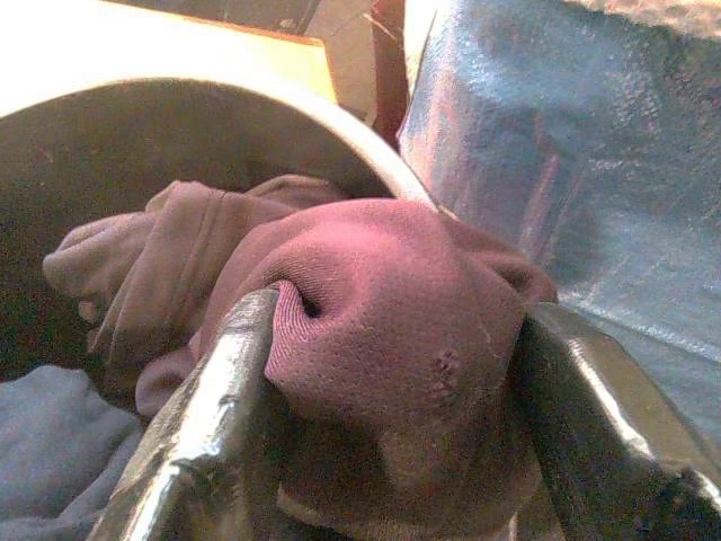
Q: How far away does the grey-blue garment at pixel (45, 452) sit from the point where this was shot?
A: 0.135 m
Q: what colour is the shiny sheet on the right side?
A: It's mostly blue.
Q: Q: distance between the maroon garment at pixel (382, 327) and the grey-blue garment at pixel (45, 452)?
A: 0.128 m
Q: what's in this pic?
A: Two dark gripper fingers are around a bunched maroon cloth over a round metallic-looking container that has more fabric in it, with a shiny blue sheet off to the right.
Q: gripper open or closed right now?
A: It's open, with the fingers spread on either side of the cloth.
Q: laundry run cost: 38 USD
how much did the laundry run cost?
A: 38 USD
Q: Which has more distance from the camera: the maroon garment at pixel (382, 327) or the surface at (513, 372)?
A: The surface at (513, 372)
